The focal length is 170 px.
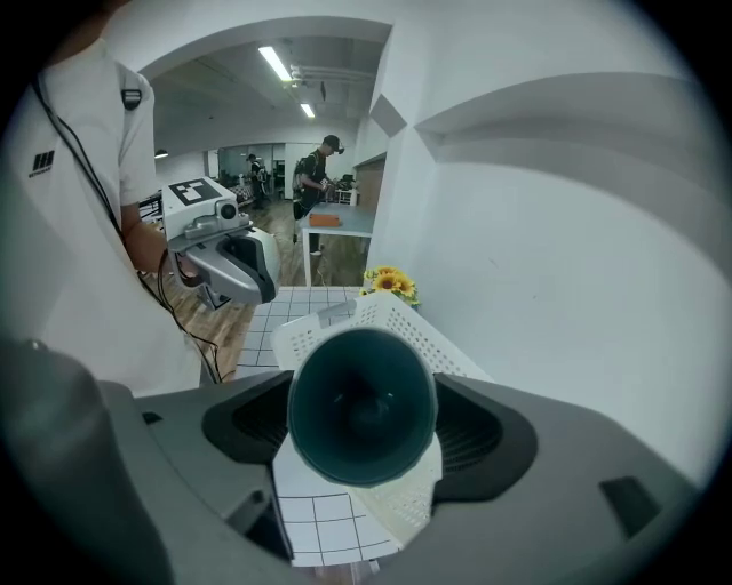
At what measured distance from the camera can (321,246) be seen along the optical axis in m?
2.92

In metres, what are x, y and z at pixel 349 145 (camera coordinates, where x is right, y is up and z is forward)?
(-0.482, 4.471, 4.520)

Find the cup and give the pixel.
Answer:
[363,406]

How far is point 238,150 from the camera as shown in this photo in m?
3.93

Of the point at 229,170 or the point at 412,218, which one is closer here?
the point at 412,218

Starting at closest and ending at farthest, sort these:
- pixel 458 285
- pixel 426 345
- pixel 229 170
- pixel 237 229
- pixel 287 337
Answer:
pixel 237 229
pixel 287 337
pixel 426 345
pixel 458 285
pixel 229 170

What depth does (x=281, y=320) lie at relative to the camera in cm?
54.6

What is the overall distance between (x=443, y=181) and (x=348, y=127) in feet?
18.67

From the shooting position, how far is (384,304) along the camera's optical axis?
0.39 meters

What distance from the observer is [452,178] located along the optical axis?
0.63 meters

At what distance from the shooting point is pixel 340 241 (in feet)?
10.41

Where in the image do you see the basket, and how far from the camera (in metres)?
[395,326], 0.391 metres

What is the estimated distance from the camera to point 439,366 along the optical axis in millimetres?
320

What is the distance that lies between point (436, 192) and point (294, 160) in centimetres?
598.8

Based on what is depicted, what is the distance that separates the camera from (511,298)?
380mm

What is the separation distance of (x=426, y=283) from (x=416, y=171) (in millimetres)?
601

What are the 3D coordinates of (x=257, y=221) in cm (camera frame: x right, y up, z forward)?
(-262.5, 161.3, 367.1)

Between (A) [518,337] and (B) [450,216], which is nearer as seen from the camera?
(A) [518,337]

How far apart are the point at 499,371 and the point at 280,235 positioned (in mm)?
3600
